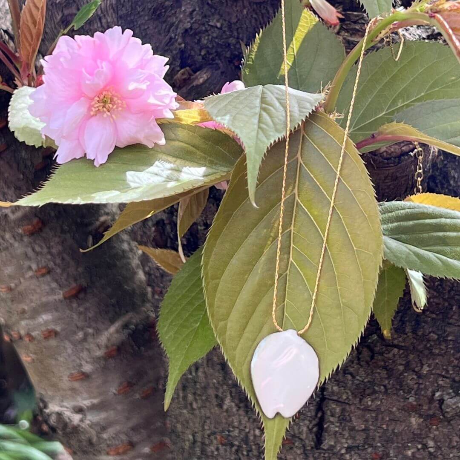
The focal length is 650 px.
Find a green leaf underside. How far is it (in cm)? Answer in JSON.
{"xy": [145, 170], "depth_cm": 21.5}
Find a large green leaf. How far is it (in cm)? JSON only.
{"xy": [184, 323], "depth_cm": 25.7}
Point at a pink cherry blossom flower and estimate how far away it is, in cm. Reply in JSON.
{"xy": [103, 95], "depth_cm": 22.4}
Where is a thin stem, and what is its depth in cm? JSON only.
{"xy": [368, 44], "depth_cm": 22.4}
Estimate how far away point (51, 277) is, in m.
0.303
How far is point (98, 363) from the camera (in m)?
0.316
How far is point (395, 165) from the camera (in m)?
0.281
